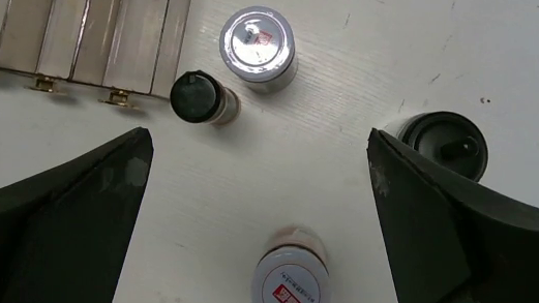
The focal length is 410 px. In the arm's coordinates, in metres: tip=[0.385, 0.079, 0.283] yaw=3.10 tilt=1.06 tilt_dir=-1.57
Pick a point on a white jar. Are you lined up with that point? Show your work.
White jar: pixel (291, 289)
Going straight down, the gripper lands at: (290, 153)
Gap right in the image ≈ 0.005 m
Gap up in the image ≈ -0.103 m
Image right, in the arm's axes = (cos(yaw), sin(yaw)) = (cos(3.10), sin(3.10)) = (-0.999, 0.042)
Image up, in the arm's axes = (-sin(yaw), cos(yaw)) = (-0.042, -0.999)
Move = gap right × image right + gap up × image up = 0.005 × (-0.999, 0.042) + (-0.103) × (-0.042, -0.999) = (-0.001, 0.103) m
New position = tip + move = (0.385, 0.079) + (-0.001, 0.103) = (0.384, 0.182) m
Distance to move = √((-0.001)² + 0.103²) = 0.103 m
Lined up (within 0.02 m)? 0.103 ≥ 0.02, so no
